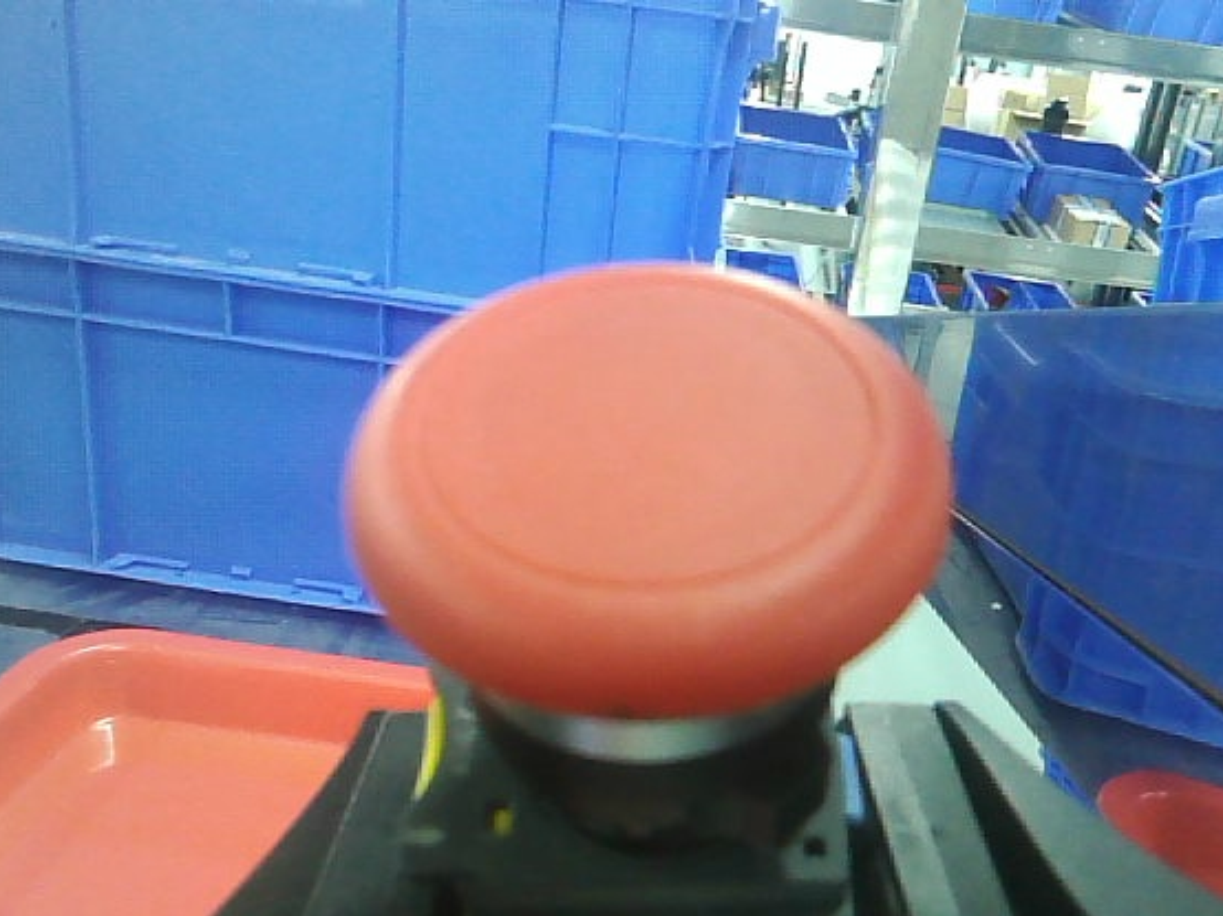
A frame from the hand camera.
Input: Considering the gripper fingers open to 90 millimeters, is the red-capped push button at 650,491 too wide to fit between them?
A: No
B: Yes
Output: A
Input: Keeping the blue crate at 155,418 where it is, which way must the red-capped push button at 650,491 be moved to reach it, right or left?
A: left
B: right
Output: A
Input: Taking the red-capped push button at 650,491 as the fixed target, in which direction, right or left, must the red tray at 135,767 travel within the frame?
A: left
B: right
Output: B
Input: For the blue crate at 155,418 to reach the red-capped push button at 650,491, which depth direction relative to the camera is needed: farther or closer?
A: closer
B: farther
Output: A
Input: Is the red tray at 135,767 farther from the camera or closer to it than the red-capped push button at 650,491?
A: closer
B: farther
Output: B
